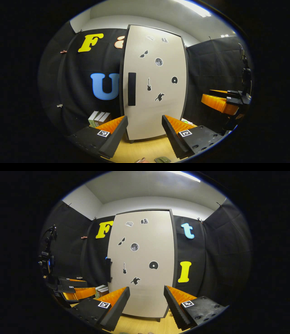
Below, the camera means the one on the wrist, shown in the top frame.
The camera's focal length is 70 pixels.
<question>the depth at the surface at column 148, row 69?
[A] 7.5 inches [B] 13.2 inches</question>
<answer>B</answer>
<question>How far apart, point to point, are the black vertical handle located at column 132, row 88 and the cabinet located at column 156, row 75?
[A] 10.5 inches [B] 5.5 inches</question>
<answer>B</answer>
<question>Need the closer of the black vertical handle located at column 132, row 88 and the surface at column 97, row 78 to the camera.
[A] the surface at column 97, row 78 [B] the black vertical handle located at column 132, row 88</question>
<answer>B</answer>
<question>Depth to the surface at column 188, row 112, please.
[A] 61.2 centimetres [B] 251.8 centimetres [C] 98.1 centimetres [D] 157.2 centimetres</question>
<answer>C</answer>
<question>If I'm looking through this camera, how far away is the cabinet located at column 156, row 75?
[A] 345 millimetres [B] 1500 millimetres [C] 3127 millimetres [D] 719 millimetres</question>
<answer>A</answer>
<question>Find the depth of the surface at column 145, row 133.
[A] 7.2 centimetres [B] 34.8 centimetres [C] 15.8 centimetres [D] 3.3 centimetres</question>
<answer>B</answer>
